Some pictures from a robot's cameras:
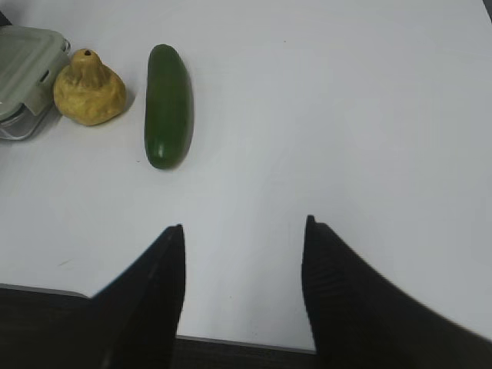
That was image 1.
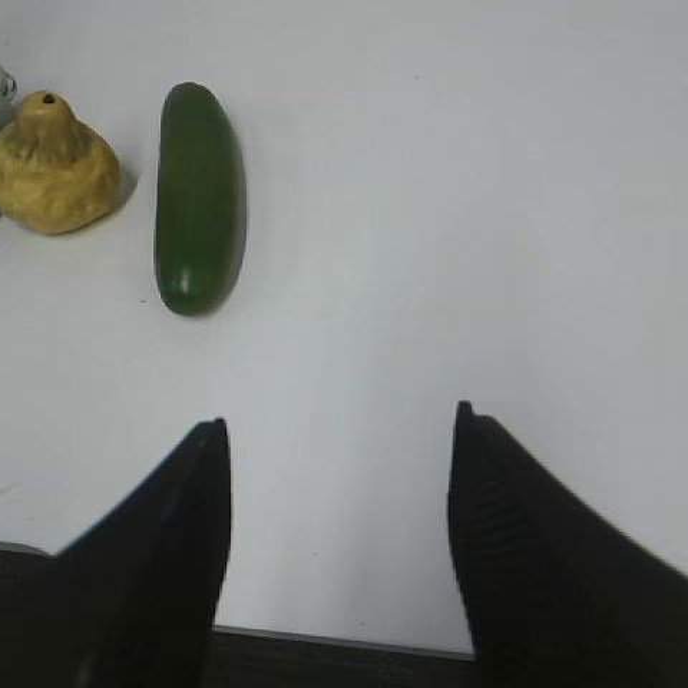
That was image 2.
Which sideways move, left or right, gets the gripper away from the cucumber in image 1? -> Right.
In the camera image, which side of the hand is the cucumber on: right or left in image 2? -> Left.
